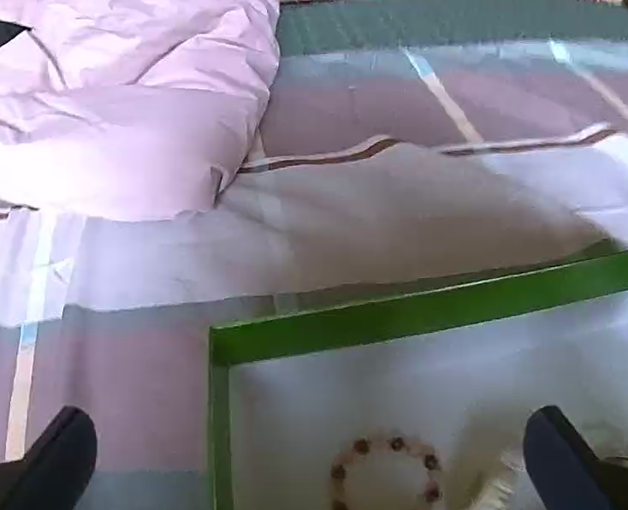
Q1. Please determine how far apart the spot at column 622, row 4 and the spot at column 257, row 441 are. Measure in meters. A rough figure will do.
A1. Approximately 0.90 meters

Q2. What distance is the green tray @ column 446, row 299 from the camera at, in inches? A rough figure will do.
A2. Approximately 10 inches

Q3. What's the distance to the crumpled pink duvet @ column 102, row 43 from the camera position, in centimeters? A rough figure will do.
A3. Approximately 41 centimeters

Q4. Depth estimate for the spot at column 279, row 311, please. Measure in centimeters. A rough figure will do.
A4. Approximately 35 centimeters

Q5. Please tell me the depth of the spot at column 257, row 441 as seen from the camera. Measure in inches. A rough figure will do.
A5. Approximately 11 inches

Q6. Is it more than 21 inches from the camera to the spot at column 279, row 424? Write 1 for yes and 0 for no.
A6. 0

